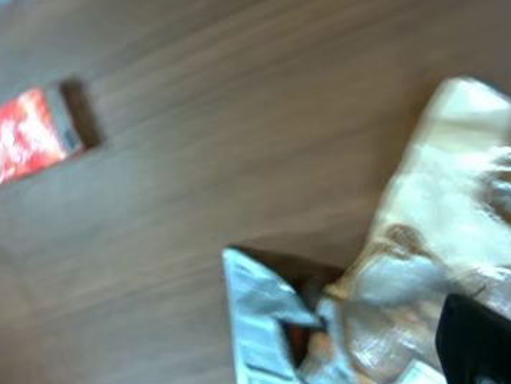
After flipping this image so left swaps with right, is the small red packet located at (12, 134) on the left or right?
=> Right.
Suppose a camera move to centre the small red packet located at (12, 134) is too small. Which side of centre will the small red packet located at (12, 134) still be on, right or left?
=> Left.
